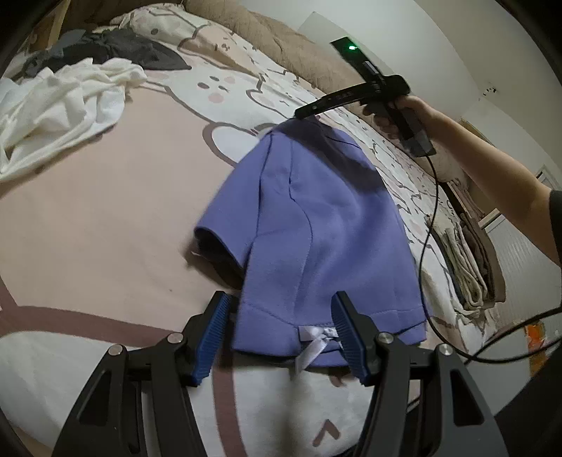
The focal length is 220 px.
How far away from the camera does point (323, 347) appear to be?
0.122 meters

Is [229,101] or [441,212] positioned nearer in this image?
[229,101]

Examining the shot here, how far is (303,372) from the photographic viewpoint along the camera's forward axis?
12.0 cm

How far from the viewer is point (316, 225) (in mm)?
184

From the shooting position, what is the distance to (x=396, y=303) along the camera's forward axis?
18.3 cm

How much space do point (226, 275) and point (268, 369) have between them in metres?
0.063

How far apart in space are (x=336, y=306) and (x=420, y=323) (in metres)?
0.160

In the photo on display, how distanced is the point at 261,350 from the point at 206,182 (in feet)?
0.445

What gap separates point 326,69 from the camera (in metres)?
0.760

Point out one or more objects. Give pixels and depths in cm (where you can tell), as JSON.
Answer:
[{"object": "shirt", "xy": [316, 225], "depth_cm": 18.4}, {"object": "bed", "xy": [105, 218], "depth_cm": 10.0}, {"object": "crumpled garment", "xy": [63, 109]}]

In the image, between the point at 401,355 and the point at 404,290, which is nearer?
the point at 401,355

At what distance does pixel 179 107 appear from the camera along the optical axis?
0.221 m

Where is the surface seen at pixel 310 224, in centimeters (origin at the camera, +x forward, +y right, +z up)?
(18.1, 2.7, 1.5)

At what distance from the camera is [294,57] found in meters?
0.696

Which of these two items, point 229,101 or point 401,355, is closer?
point 401,355

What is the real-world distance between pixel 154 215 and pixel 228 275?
0.063 meters

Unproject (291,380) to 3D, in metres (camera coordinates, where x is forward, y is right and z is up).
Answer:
(0.113, 0.008, -0.085)

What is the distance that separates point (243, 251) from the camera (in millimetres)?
134
